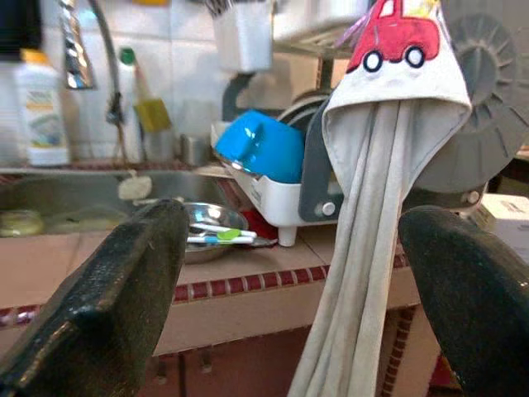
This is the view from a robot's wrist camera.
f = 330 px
### From where the camera stands, is the steel bowl or the white bottle at column 37, row 78 closer? Reply in plain English.
Closer: the steel bowl

### Measure longest side of the white bottle at column 37, row 78. Reply in plain English.
226 millimetres end to end.

### i need the depth for the white carton
Reply in plain English.
Estimated at 810 millimetres.

